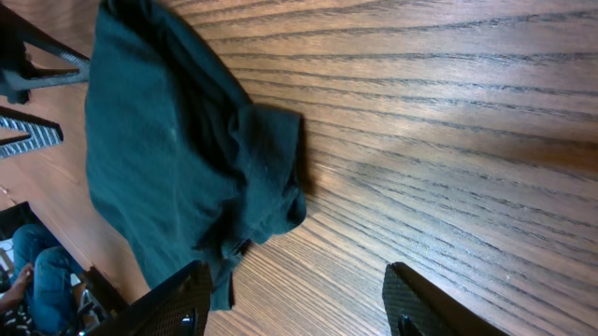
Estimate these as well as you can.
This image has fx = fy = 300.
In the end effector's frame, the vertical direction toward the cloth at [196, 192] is down.
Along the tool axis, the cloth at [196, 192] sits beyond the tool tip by 0.09 m.
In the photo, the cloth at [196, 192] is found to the left of the gripper.
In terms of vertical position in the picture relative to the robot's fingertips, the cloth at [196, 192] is further up.
